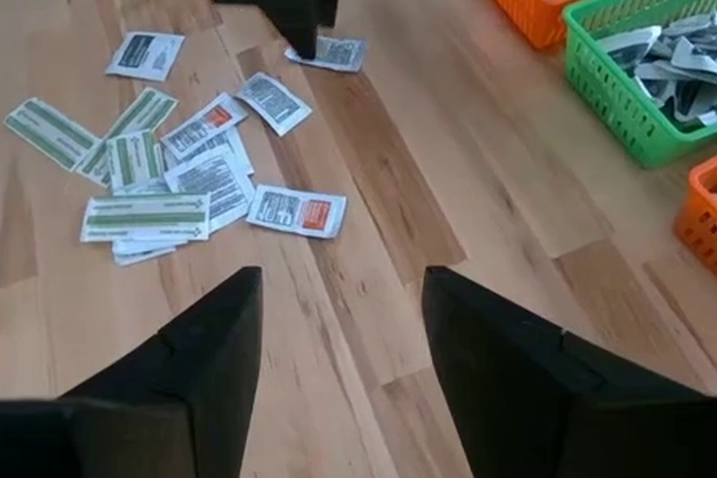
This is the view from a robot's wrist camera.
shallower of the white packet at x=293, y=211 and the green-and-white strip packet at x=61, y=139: The white packet
